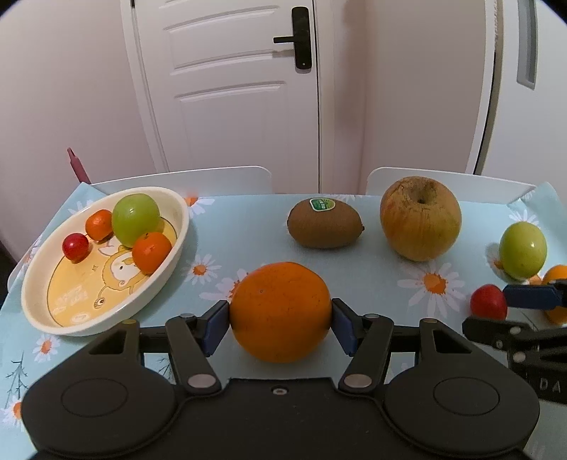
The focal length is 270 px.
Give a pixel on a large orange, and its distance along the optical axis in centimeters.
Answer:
(280,304), 12.6 centimeters

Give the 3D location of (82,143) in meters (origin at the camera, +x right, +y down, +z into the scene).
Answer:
(-0.707, -0.365, 0.695)

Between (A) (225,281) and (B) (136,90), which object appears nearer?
(A) (225,281)

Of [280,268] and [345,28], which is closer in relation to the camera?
[280,268]

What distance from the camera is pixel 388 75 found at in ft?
1.977

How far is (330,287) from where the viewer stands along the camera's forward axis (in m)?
0.199

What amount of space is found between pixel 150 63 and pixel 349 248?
1.211 metres

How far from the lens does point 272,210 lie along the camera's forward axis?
27.5 cm

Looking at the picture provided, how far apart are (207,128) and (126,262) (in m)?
1.031

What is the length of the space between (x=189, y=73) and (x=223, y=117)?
0.857ft

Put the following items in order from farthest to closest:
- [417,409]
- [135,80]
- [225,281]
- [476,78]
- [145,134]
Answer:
[145,134]
[135,80]
[476,78]
[225,281]
[417,409]

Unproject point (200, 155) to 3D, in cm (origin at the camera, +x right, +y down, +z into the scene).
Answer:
(-38.4, -43.2, 118.1)

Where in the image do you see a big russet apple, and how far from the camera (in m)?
(420, 219), 0.175 m

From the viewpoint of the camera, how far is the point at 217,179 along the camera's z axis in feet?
0.946

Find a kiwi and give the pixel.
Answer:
(324,223)

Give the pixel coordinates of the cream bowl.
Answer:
(179, 230)

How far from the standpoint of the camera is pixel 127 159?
38.63 inches

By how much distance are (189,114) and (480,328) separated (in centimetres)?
123.7

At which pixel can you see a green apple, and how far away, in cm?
(136, 219), 22.0 cm

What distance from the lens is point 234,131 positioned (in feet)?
3.575

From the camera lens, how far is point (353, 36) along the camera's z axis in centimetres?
75.4

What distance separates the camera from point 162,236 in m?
0.209
